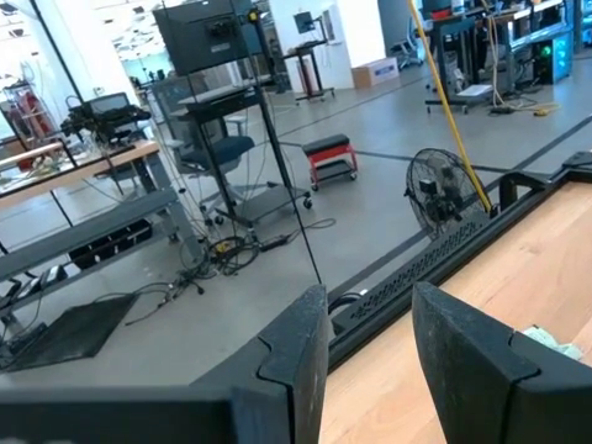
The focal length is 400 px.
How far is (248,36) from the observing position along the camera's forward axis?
2526 millimetres

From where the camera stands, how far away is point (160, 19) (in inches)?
90.56

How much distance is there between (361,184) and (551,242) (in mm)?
2762

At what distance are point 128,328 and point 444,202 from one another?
72.17 inches

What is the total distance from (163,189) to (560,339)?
259.5 cm

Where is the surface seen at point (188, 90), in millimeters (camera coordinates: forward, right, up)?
(2915, -759, 933)

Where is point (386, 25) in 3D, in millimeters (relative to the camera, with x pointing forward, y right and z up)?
(6232, 1443, 3119)

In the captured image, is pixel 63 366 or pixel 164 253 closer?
pixel 63 366

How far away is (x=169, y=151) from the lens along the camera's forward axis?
10.678ft

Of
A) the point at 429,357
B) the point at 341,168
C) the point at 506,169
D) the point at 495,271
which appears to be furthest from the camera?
the point at 341,168

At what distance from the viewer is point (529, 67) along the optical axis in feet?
14.69

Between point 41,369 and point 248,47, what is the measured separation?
217.5 centimetres

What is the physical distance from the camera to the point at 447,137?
3.69m

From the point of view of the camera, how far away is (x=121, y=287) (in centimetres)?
280.7

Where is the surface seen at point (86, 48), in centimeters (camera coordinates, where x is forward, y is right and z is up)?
(429.7, -214.1, 178.5)

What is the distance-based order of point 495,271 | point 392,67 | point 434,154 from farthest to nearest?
point 392,67, point 434,154, point 495,271

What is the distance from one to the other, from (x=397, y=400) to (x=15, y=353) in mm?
2703

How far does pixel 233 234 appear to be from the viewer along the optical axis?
2.96m

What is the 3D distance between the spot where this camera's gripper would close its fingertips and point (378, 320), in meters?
0.36

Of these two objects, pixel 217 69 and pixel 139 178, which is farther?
pixel 217 69

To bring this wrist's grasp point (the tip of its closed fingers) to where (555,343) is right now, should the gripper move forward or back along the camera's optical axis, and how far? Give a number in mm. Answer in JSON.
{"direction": "forward", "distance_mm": 252}

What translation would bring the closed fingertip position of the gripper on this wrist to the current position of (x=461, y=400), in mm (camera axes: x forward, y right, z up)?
(-35, 12, -14)

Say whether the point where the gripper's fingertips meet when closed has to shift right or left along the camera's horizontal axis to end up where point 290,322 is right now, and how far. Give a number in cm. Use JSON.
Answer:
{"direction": "left", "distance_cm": 2.1}

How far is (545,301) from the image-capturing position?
16.27 inches

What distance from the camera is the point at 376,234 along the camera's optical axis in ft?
8.01

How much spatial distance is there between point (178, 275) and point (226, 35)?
1561 millimetres

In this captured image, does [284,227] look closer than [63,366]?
No
